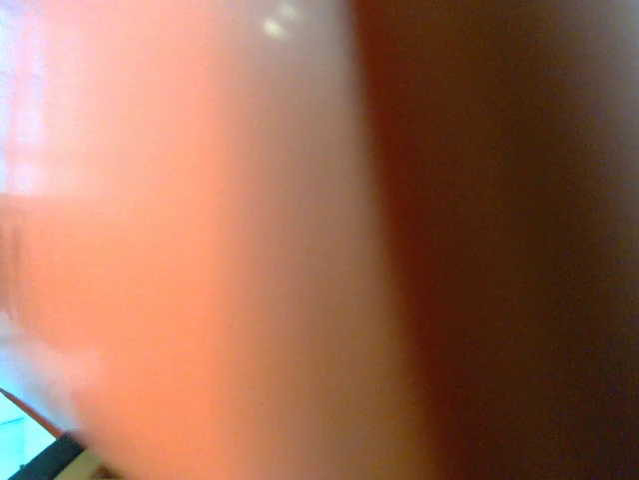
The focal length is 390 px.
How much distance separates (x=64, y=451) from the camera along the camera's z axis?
58 mm
